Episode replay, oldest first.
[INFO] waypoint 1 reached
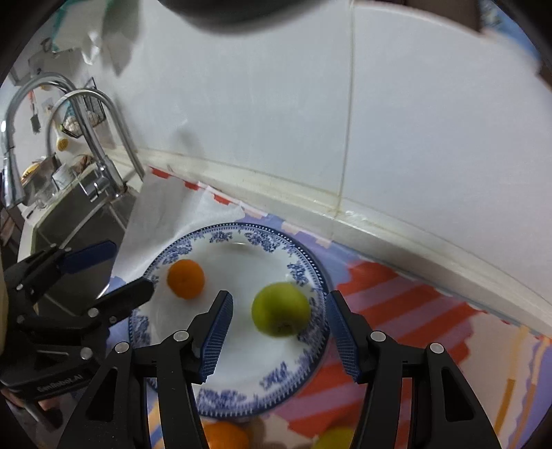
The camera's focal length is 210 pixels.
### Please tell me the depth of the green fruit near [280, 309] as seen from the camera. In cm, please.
15.7 centimetres

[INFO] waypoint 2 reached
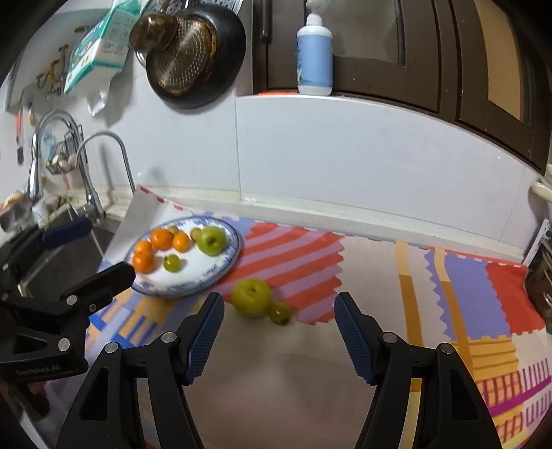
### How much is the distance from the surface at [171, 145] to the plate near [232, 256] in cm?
29.3 centimetres

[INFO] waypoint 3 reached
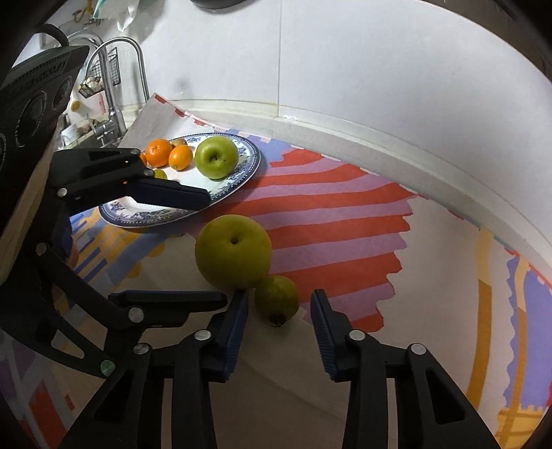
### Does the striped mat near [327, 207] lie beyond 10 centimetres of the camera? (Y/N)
Y

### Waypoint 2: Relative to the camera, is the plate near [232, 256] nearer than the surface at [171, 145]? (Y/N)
Y

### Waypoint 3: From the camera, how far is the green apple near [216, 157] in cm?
20.6 centimetres

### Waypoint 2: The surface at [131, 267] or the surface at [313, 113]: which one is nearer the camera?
The surface at [131, 267]

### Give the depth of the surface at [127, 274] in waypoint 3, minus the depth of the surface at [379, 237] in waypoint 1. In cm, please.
-5.4 centimetres

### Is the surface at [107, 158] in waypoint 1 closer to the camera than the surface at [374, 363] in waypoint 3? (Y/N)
N

